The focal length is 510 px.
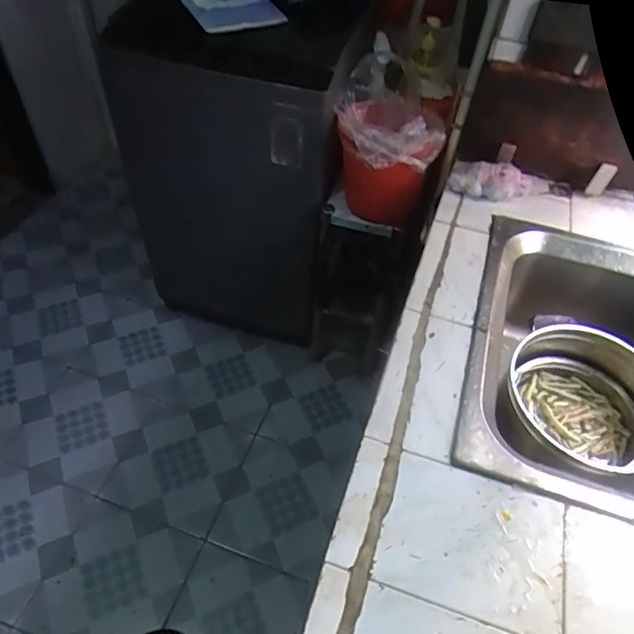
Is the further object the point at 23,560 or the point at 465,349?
the point at 23,560

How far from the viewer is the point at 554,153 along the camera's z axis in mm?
909

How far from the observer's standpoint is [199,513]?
119.3 centimetres

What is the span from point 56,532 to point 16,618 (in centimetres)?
17.2

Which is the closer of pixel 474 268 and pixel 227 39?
pixel 474 268

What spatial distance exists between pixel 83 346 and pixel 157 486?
0.491 m

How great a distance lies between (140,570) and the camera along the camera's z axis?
43.44 inches

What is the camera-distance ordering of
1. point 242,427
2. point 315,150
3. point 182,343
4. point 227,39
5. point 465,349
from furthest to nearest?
point 182,343
point 242,427
point 315,150
point 227,39
point 465,349

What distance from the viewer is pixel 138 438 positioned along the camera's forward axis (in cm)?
129.4

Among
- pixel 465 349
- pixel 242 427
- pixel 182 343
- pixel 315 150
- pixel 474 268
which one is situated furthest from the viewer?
pixel 182 343

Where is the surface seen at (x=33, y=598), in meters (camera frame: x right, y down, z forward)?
(-0.587, 0.582, 1.049)

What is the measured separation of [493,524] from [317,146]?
2.889 ft

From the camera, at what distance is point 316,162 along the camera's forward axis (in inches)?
47.58

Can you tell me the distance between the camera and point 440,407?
0.625 metres

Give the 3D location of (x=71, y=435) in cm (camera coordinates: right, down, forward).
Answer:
(-61.7, 29.8, 127.5)

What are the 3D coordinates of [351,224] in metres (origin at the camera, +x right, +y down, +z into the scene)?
(0.075, -0.201, 1.107)

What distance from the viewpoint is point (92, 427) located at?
1.297 meters

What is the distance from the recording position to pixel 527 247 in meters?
0.841

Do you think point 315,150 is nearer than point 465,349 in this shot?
No

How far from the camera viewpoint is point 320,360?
1465mm

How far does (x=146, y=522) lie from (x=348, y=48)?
114.8 cm

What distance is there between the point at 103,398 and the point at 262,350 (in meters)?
0.453

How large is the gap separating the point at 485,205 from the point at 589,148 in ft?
0.659
